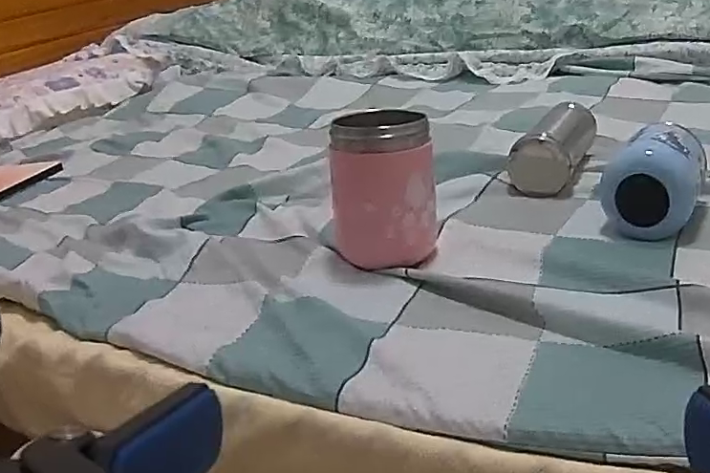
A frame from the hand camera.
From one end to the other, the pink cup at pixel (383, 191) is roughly 12.5 centimetres.
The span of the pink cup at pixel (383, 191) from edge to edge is 7.8 centimetres.
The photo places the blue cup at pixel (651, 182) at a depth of 54.3 centimetres.
